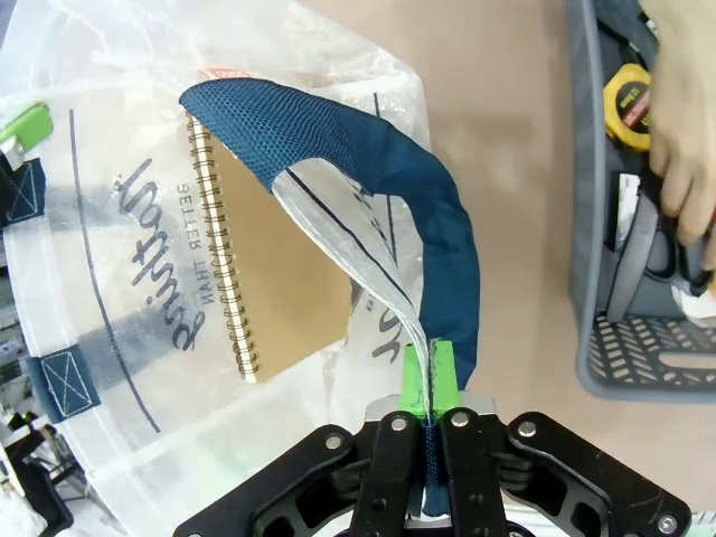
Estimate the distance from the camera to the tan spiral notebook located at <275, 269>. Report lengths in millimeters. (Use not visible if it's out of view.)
That's 288 mm.
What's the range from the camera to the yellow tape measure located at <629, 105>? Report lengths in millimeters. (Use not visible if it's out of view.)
Depth: 260 mm.
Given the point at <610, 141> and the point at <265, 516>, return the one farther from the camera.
My answer is the point at <610, 141>.
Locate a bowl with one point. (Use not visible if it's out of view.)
not visible
